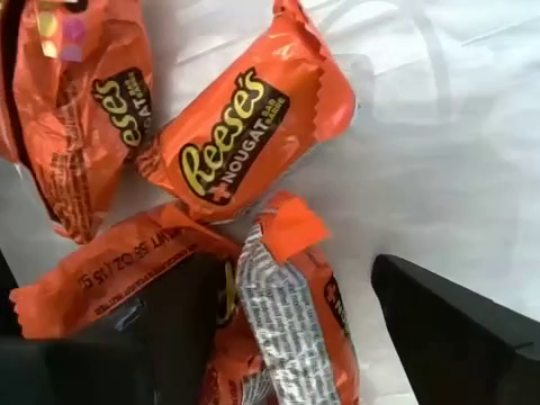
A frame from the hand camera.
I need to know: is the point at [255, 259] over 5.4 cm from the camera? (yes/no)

Yes

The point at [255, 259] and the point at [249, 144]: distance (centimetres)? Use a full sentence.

The actual distance between the point at [255, 259] and the point at [249, 144] is close to 2.8 cm.

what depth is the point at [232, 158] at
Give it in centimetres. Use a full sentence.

The camera's distance to the point at [232, 158] comes out to 9.1 cm.

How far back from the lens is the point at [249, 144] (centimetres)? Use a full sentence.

In this image, the depth of the point at [249, 144] is roughly 8.9 cm.

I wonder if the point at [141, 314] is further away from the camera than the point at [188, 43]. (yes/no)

No

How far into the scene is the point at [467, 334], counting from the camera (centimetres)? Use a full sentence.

Along the camera's viewing axis, the point at [467, 334] is 6.5 cm out.

